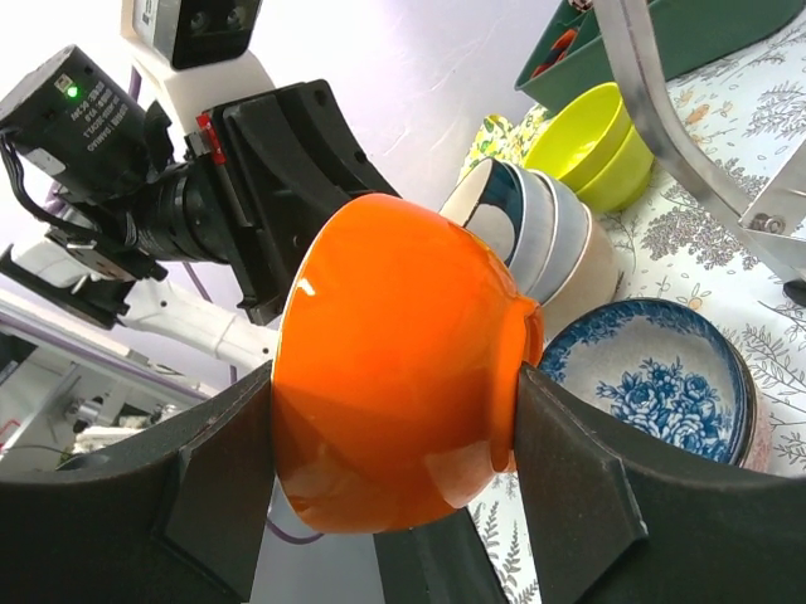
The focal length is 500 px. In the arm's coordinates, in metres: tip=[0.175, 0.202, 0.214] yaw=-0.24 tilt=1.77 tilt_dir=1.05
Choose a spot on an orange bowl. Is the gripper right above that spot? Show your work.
Orange bowl: at (409, 330)
Where the gripper would land: (783, 598)
Offset right in the image ≈ 0.021 m (measured parallel to the ground, though from here the point appears left of the landing spot)
Offset up in the image ≈ -0.012 m (measured parallel to the ground, though from here the point appears above the landing spot)
Image right, in the arm's axes = (cos(yaw), sin(yaw)) = (cos(-0.24), sin(-0.24)) = (0.971, -0.238)
Image up, in the arm's axes = (-sin(yaw), cos(yaw)) = (0.238, 0.971)
Move = offset right * image right + offset up * image up = 0.021 * (0.971, -0.238) + (-0.012) * (0.238, 0.971) = (0.018, -0.017) m
Goal = tip + move = (0.175, 0.202) + (0.018, -0.017) = (0.193, 0.185) m
Length of the move = sqrt(0.018^2 + (-0.017)^2) = 0.025 m
Lined up (within 0.02 m)? 0.025 >= 0.02, so no
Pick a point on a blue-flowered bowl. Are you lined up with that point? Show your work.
Blue-flowered bowl: at (645, 359)
Where the gripper would land: (783, 598)
Offset right in the image ≈ 0.024 m (measured parallel to the ground, though from here the point appears left of the landing spot)
Offset up in the image ≈ 0.106 m
Image right, in the arm's axes = (cos(yaw), sin(yaw)) = (cos(-0.24), sin(-0.24)) = (0.971, -0.238)
Image up, in the arm's axes = (-sin(yaw), cos(yaw)) = (0.238, 0.971)
Move = offset right * image right + offset up * image up = 0.024 * (0.971, -0.238) + 0.106 * (0.238, 0.971) = (0.049, 0.097) m
Goal = tip + move = (0.175, 0.202) + (0.049, 0.097) = (0.224, 0.299) m
Length of the move = sqrt(0.049^2 + 0.097^2) = 0.109 m
Lined up (within 0.02 m)? 0.109 >= 0.02, so no
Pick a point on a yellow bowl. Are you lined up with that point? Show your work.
Yellow bowl: at (586, 132)
Where the gripper would land: (783, 598)
Offset right in the image ≈ 0.103 m (measured parallel to the ground, though from here the point appears left of the landing spot)
Offset up in the image ≈ 0.361 m
Image right, in the arm's axes = (cos(yaw), sin(yaw)) = (cos(-0.24), sin(-0.24)) = (0.971, -0.238)
Image up, in the arm's axes = (-sin(yaw), cos(yaw)) = (0.238, 0.971)
Move = offset right * image right + offset up * image up = 0.103 * (0.971, -0.238) + 0.361 * (0.238, 0.971) = (0.186, 0.326) m
Goal = tip + move = (0.175, 0.202) + (0.186, 0.326) = (0.361, 0.528) m
Length of the move = sqrt(0.186^2 + 0.326^2) = 0.375 m
Lined up (within 0.02 m)? 0.375 >= 0.02, so no
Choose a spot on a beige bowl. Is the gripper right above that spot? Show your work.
Beige bowl: at (588, 288)
Where the gripper would land: (783, 598)
Offset right in the image ≈ 0.019 m (measured parallel to the ground, though from here the point appears left of the landing spot)
Offset up in the image ≈ 0.197 m
Image right, in the arm's axes = (cos(yaw), sin(yaw)) = (cos(-0.24), sin(-0.24)) = (0.971, -0.238)
Image up, in the arm's axes = (-sin(yaw), cos(yaw)) = (0.238, 0.971)
Move = offset right * image right + offset up * image up = 0.019 * (0.971, -0.238) + 0.197 * (0.238, 0.971) = (0.065, 0.187) m
Goal = tip + move = (0.175, 0.202) + (0.065, 0.187) = (0.240, 0.389) m
Length of the move = sqrt(0.065^2 + 0.187^2) = 0.198 m
Lined up (within 0.02 m)? 0.198 >= 0.02, so no
